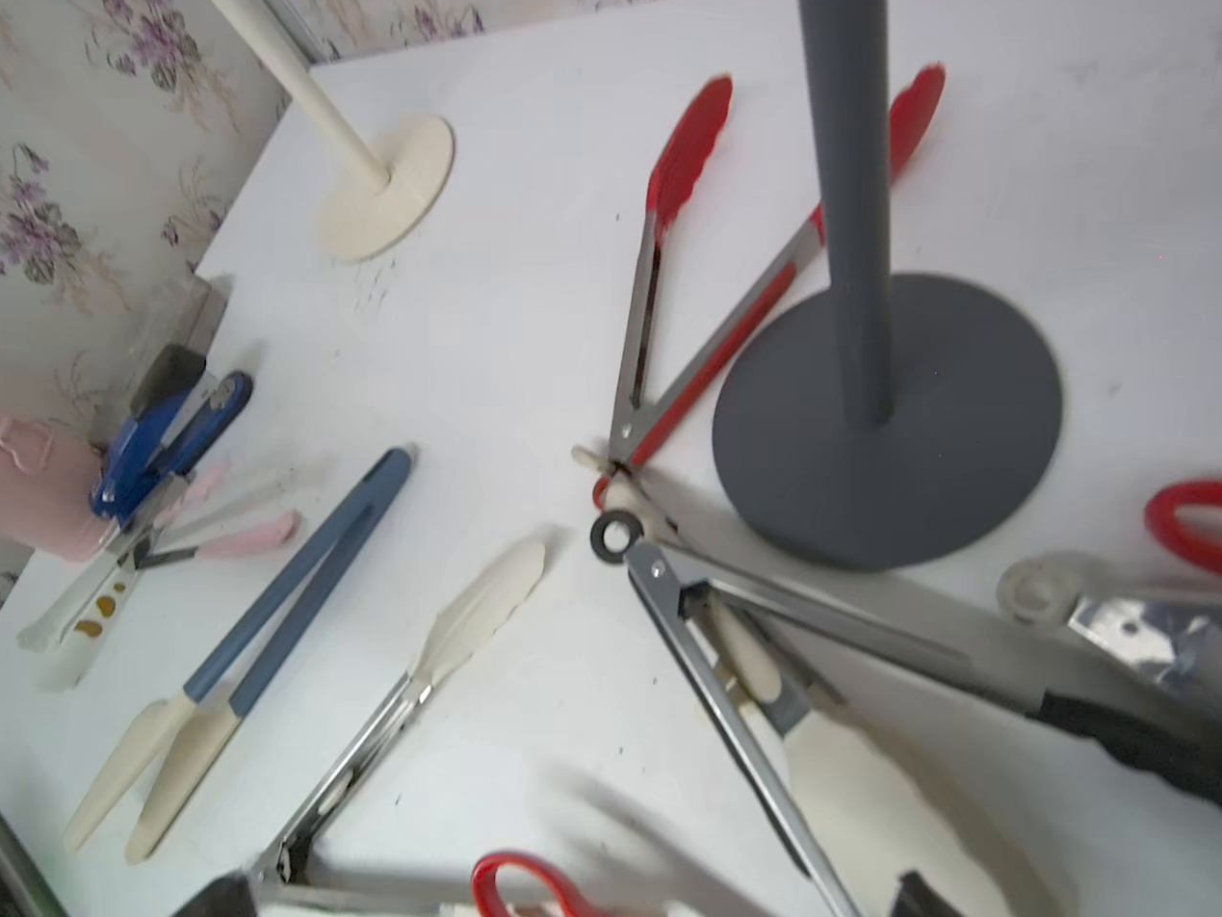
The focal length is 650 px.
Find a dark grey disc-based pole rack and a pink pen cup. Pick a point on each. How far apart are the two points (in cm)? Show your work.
Dark grey disc-based pole rack: at (890, 398), depth ≈ 27.5 cm
Pink pen cup: at (16, 483), depth ≈ 48.9 cm
Gap across the image ≈ 55.0 cm
Depth gap = 48.9 − 27.5 = 21.4 cm
Total distance = √(gap across the image² + depth gap²) = √(55.0² + 21.4²) = 59.0 cm
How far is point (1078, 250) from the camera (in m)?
0.28
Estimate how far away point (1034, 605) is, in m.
0.24
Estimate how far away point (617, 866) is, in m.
0.28
